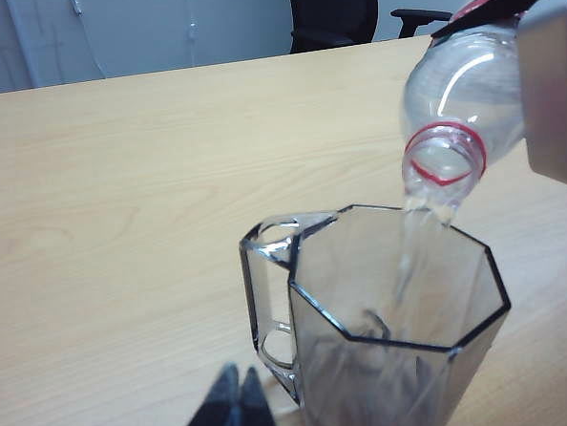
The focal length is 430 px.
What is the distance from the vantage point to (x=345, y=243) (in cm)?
20.1

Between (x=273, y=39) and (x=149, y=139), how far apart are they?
1.69 metres

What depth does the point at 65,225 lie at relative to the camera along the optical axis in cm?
36.0

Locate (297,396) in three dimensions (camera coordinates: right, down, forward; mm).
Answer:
(7, 88, 209)

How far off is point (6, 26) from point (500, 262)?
1.83 m

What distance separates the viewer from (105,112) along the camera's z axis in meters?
0.56

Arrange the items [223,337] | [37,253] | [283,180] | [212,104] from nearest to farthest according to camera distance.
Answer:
1. [223,337]
2. [37,253]
3. [283,180]
4. [212,104]

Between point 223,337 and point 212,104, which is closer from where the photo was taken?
point 223,337

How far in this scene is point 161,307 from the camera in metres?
0.29

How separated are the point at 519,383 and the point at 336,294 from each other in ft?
0.39

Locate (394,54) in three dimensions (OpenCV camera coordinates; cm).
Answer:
(19.8, -28.1, 77.2)

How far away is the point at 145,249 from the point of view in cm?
33.4

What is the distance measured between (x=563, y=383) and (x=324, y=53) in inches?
26.23

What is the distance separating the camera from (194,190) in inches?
15.88

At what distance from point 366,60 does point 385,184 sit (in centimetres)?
40.9

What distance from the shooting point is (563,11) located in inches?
5.80

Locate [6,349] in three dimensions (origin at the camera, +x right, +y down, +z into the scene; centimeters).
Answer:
(-16.6, 8.2, 26.1)

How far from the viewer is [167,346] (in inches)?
10.30

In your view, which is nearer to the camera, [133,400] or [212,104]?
[133,400]

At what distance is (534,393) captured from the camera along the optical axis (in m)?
0.23

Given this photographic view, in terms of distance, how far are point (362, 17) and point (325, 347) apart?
1.83 metres

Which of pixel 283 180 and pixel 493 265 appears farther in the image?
pixel 283 180

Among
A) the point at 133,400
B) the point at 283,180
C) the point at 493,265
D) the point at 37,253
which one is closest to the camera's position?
the point at 493,265
